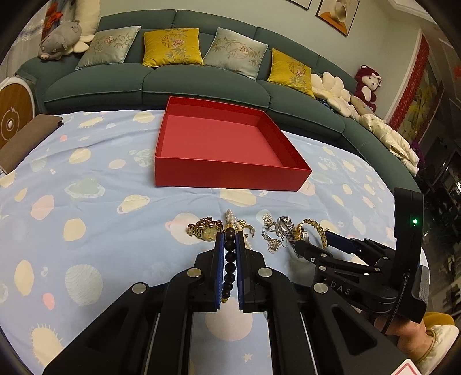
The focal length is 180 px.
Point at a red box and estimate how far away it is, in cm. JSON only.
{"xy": [210, 143], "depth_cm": 33.2}
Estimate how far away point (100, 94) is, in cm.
62.0
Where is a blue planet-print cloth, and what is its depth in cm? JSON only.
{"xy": [87, 224], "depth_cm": 15.8}
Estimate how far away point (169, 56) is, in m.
0.846
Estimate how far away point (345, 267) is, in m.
0.134
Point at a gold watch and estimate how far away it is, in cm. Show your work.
Location: (205, 228)
Endpoints: (201, 239), (208, 216)
Apparent size = √((208 - 201)² + (239 - 216)²) = 24 px
Real size ≈ 2.7 cm
Depth = focal length · real size / apparent size = 180 · 2.7 / 24 = 20.3 cm
